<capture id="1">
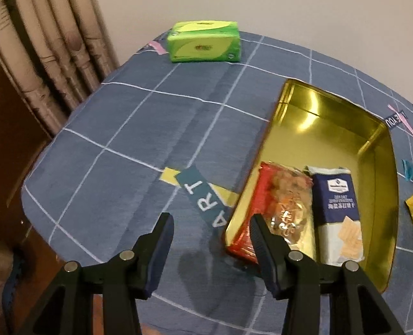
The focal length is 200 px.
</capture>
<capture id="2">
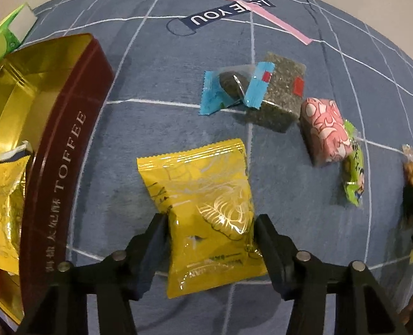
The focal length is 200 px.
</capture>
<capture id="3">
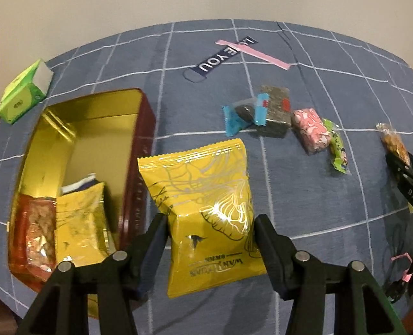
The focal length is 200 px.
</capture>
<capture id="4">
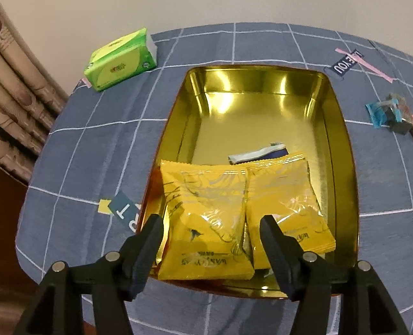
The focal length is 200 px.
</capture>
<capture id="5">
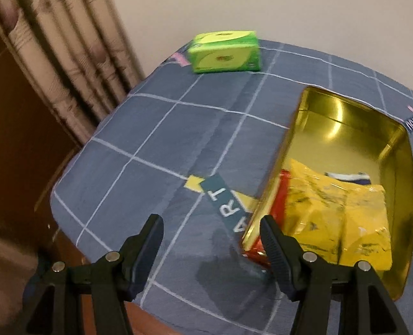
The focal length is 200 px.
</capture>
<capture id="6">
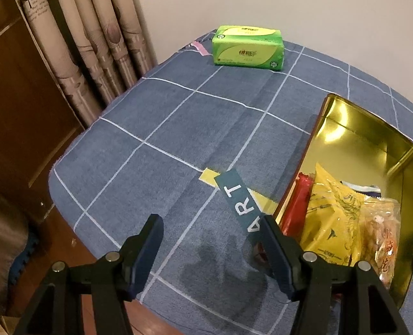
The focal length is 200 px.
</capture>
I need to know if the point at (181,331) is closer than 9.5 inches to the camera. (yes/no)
yes
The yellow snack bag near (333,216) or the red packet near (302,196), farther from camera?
the red packet
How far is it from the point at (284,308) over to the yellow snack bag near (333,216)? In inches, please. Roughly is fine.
4 inches
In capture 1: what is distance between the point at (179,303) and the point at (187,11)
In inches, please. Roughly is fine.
25 inches
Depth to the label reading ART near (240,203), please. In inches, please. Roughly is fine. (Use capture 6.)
8 inches
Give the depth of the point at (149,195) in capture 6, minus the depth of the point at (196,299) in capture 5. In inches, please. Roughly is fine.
2 inches
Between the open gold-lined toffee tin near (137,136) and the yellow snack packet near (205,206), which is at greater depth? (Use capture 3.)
the open gold-lined toffee tin
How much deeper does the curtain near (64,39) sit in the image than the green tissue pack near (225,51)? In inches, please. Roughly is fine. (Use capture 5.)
5 inches
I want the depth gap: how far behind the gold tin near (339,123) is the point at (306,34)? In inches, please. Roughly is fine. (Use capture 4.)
6 inches
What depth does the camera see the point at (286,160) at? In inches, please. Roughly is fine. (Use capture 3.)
8 inches
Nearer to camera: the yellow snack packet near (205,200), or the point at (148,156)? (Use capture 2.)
the yellow snack packet near (205,200)
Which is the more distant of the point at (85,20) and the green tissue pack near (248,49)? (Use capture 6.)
the point at (85,20)
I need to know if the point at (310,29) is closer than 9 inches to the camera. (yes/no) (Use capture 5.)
no
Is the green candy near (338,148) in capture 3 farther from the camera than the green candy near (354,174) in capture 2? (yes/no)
yes
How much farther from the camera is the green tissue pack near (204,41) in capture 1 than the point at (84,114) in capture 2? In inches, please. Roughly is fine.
7 inches
